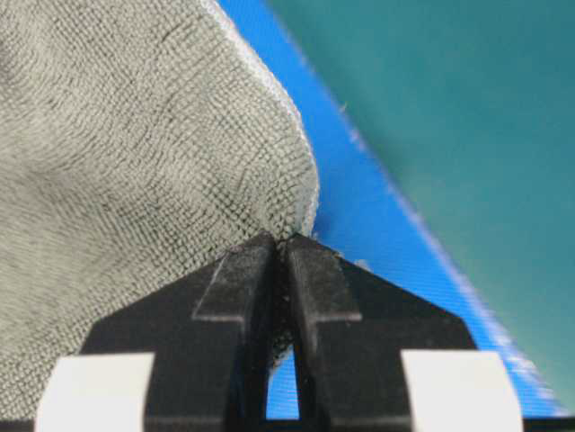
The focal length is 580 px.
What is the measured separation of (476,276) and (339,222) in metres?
0.056

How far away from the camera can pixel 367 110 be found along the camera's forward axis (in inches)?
8.84

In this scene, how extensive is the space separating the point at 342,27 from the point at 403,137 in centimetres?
4.9

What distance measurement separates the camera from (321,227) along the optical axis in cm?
21.5

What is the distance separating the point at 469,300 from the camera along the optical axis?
218mm

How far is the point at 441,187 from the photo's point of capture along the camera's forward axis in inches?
8.71

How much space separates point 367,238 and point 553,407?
0.303ft

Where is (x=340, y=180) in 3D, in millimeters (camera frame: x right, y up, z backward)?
(21, 17, -220)

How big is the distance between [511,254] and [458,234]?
0.066ft

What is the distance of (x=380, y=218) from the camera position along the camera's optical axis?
220mm

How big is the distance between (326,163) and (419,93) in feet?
0.142

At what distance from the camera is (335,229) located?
0.706ft

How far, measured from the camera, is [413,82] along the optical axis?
219 mm

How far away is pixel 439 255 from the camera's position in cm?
22.0

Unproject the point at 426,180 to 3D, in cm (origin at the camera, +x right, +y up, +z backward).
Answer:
(5.4, 1.7, -22.2)

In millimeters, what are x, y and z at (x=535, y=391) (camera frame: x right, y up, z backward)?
(93, -61, -215)

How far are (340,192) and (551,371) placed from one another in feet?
0.335

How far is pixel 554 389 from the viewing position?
21.6cm
